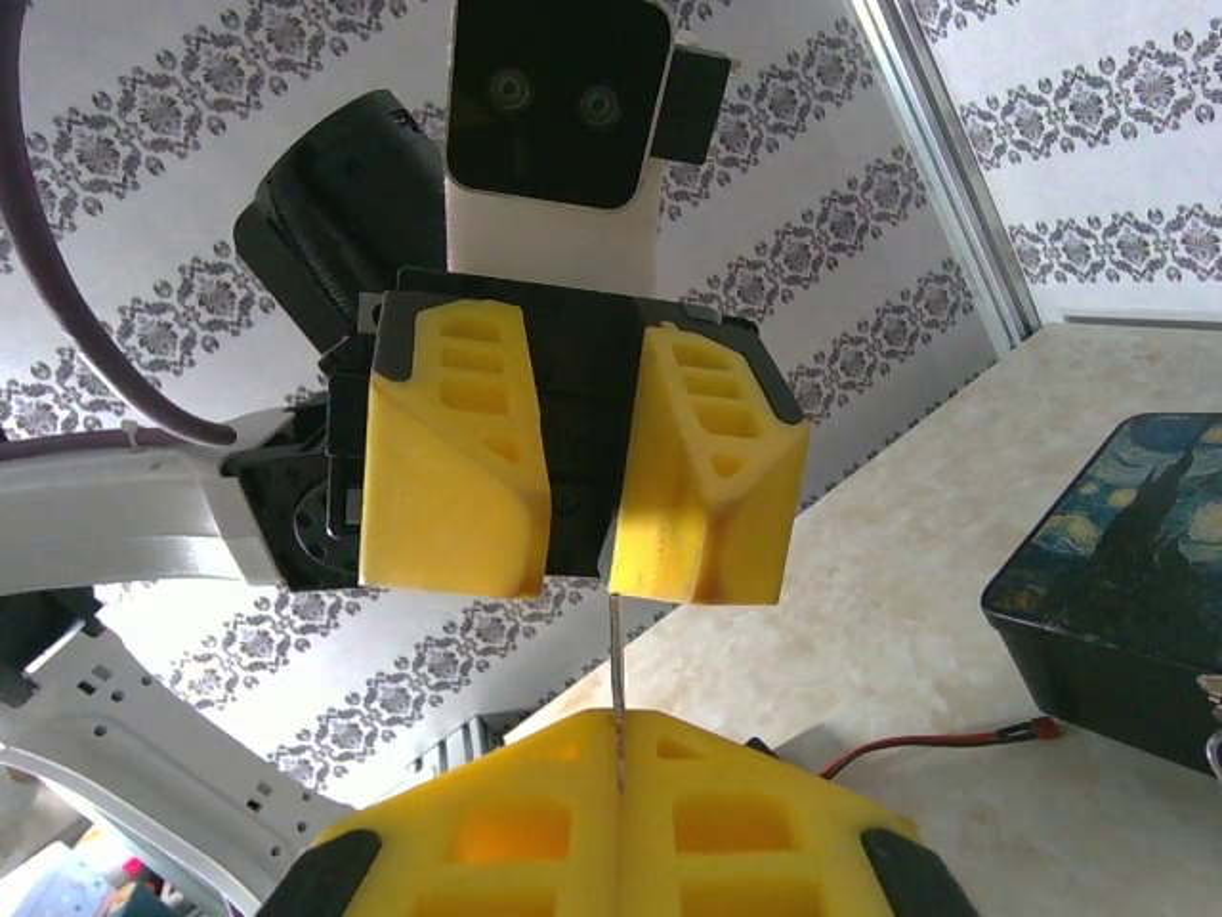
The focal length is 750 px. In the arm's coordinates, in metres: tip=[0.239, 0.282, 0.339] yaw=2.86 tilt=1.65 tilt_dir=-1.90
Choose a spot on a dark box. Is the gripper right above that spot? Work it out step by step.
Dark box: pixel (1104, 606)
Going straight down, the gripper lands: below the image
Offset right in the image ≈ 0.139 m
Offset up in the image ≈ 0.240 m
Image right, in the arm's axes = (cos(yaw), sin(yaw)) = (cos(2.86), sin(2.86)) = (-0.961, 0.278)
Image up, in the arm's axes = (-sin(yaw), cos(yaw)) = (-0.278, -0.961)
Move = offset right × image right + offset up × image up = 0.139 × (-0.961, 0.278) + 0.240 × (-0.278, -0.961) = (-0.200, -0.192) m
New position = tip + move = (0.239, 0.282) + (-0.200, -0.192) = (0.039, 0.090) m
Distance to move = √((-0.200)² + (-0.192)²) = 0.277 m
Lined up (within 0.02 m)? 0.277 ≥ 0.02, so no
